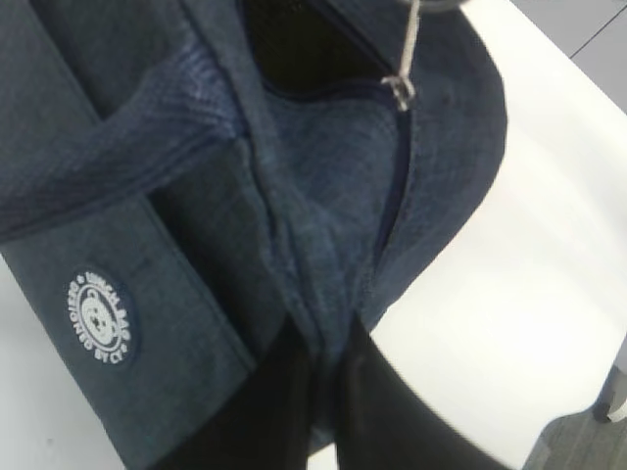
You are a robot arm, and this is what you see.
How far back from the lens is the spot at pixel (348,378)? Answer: about 8.6 cm
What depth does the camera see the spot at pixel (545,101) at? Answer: about 49.1 cm
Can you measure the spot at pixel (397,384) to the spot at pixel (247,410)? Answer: about 2.7 cm
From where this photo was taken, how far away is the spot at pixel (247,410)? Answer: about 7.6 cm
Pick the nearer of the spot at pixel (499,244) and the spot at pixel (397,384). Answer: the spot at pixel (397,384)
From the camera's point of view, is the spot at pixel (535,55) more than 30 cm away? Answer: yes
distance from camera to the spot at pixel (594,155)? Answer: about 48.1 cm
